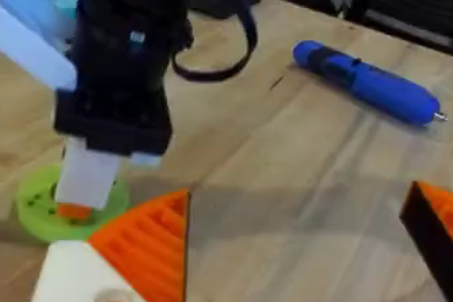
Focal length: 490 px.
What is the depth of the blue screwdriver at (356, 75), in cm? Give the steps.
Real size ≈ 21.5 cm
Edges: (297, 46), (445, 120)
Size in the image = √((445 − 297)² + (120 − 46)²) = 165 px
Depth = focal length × real size ÷ size in the image = 490 × 21.5 ÷ 165 = 63.8 cm
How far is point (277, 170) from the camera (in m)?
0.494
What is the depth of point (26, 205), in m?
0.375
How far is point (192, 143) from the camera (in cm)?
51.0
